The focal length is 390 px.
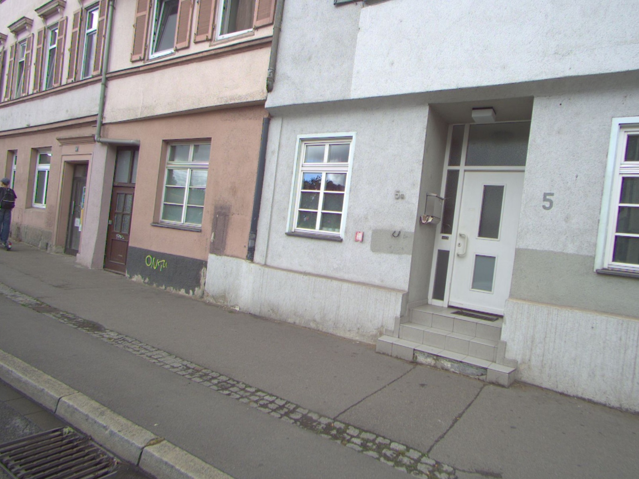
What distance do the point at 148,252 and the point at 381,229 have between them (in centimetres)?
563

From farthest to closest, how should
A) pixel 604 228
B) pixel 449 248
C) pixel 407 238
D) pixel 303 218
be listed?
pixel 303 218, pixel 449 248, pixel 407 238, pixel 604 228

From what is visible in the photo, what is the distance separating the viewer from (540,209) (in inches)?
183

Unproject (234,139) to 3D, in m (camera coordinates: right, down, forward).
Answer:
(-1.62, -1.84, 7.74)

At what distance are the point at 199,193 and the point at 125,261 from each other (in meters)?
3.06

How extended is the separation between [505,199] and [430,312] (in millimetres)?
2626

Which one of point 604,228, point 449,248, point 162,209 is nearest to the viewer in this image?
point 604,228

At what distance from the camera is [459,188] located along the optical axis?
6.11 m

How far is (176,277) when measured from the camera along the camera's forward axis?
841cm

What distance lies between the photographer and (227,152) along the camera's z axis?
7775mm

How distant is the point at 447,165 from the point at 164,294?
5.92 metres

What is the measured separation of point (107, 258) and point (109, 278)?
1.24 meters

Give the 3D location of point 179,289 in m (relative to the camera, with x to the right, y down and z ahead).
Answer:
(-2.85, 0.99, 8.29)

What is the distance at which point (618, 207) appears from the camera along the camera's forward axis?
14.0 feet

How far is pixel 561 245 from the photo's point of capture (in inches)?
177

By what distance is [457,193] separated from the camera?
7362 mm

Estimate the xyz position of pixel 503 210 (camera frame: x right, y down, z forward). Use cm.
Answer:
(275, -42, 573)

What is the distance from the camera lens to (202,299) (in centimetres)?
789

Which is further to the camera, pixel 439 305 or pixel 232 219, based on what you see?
pixel 232 219

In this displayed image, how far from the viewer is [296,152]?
22.8 feet

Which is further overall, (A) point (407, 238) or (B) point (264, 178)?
(B) point (264, 178)

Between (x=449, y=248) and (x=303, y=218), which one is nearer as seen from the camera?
(x=449, y=248)

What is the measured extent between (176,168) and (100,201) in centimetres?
268
